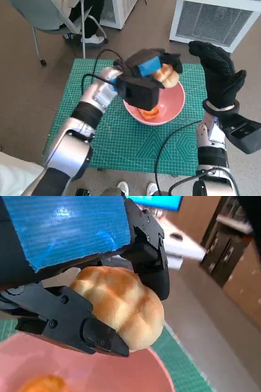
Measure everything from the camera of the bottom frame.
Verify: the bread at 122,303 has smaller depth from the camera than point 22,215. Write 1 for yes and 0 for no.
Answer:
0
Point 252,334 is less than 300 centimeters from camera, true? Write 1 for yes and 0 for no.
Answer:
1
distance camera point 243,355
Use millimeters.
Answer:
1480 millimeters.
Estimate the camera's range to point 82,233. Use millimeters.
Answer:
64 millimeters.
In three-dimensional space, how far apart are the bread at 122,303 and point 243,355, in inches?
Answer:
69.0 inches.
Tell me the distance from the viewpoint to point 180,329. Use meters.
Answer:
1.590 meters.
